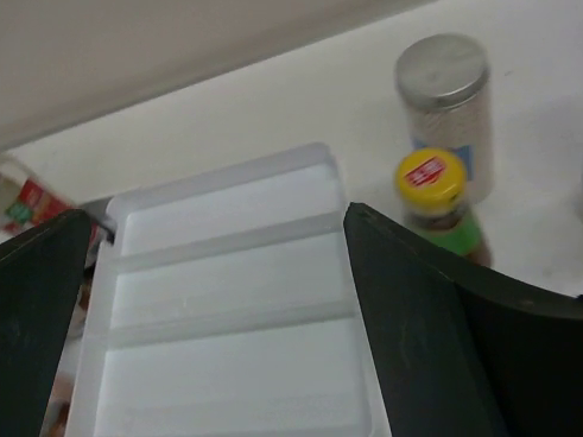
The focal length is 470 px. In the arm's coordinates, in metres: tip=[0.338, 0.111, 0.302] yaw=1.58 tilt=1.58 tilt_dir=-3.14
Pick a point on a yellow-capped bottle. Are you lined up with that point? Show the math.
Yellow-capped bottle: pixel (431, 176)
Spot straight below the gripper: (392, 404)
Offset right in the picture ≈ 0.069 m
Offset up in the picture ≈ 0.056 m
Picture right, in the arm's axes = (cos(yaw), sin(yaw)) = (cos(1.58), sin(1.58)) = (-0.009, 1.000)
Picture up, in the arm's axes = (-sin(yaw), cos(yaw)) = (-1.000, -0.009)
Move = offset right * picture right + offset up * picture up = 0.069 * (-0.009, 1.000) + 0.056 * (-1.000, -0.009) = (-0.057, 0.068) m
Target = tip + move = (0.338, 0.111) + (-0.057, 0.068) = (0.281, 0.179) m
Distance to move = sqrt((-0.057)^2 + 0.068^2) = 0.089 m
Lined up (within 0.02 m)? 0.089 >= 0.02, so no
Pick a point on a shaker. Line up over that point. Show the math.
Shaker: pixel (444, 69)
Spot straight below the gripper: (392, 404)
Offset right in the picture ≈ 0.100 m
Offset up in the picture ≈ 0.160 m
Picture right, in the arm's axes = (cos(yaw), sin(yaw)) = (cos(1.58), sin(1.58)) = (-0.009, 1.000)
Picture up, in the arm's axes = (-sin(yaw), cos(yaw)) = (-1.000, -0.009)
Move = offset right * picture right + offset up * picture up = 0.100 * (-0.009, 1.000) + 0.160 * (-1.000, -0.009) = (-0.161, 0.099) m
Target = tip + move = (0.338, 0.111) + (-0.161, 0.099) = (0.177, 0.210) m
Distance to move = sqrt((-0.161)^2 + 0.099^2) = 0.189 m
Lined up before moving (within 0.02 m)? 0.189 >= 0.02, so no
